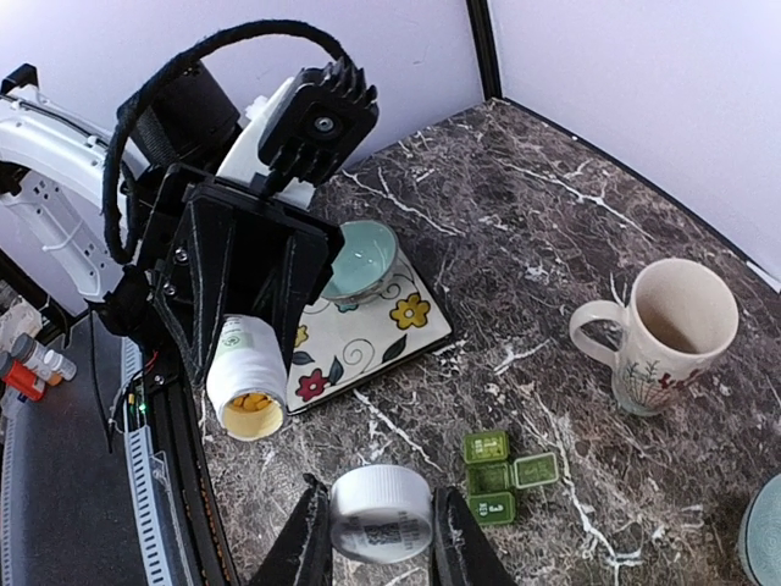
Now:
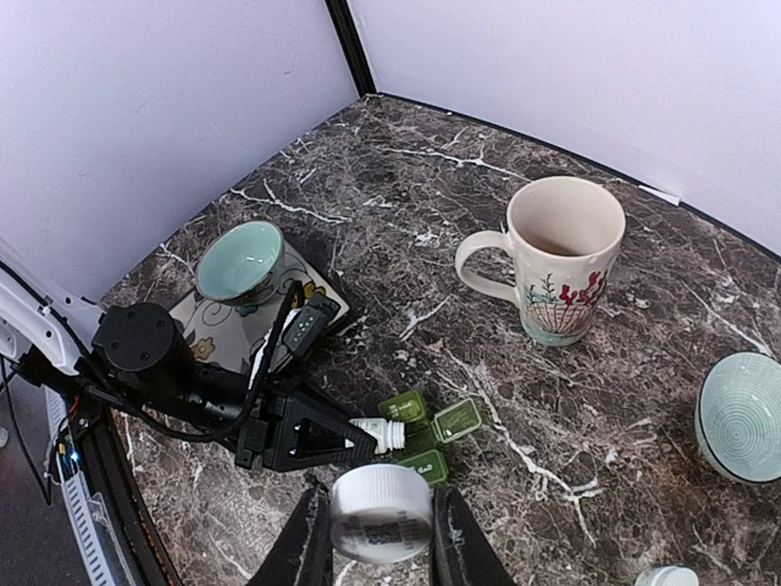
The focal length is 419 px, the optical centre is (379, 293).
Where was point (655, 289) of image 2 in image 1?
[740, 379]
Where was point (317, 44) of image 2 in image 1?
[451, 38]
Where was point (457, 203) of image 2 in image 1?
[571, 241]
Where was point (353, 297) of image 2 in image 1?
[455, 318]
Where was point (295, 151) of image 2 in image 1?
[414, 145]
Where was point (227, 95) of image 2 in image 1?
hidden
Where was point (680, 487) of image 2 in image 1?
[709, 577]
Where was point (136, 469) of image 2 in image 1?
[205, 438]
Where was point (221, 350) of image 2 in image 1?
[314, 342]
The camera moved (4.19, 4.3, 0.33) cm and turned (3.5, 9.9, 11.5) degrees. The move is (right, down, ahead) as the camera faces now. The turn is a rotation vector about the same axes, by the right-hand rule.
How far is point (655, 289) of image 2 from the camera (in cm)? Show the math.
Same point in image 1: (740, 379)
Lens distortion: too large to triangulate
Depth ≈ 37.6 cm
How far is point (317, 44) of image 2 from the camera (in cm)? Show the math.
Same point in image 1: (451, 38)
Lens distortion: too large to triangulate
Depth ≈ 73.3 cm
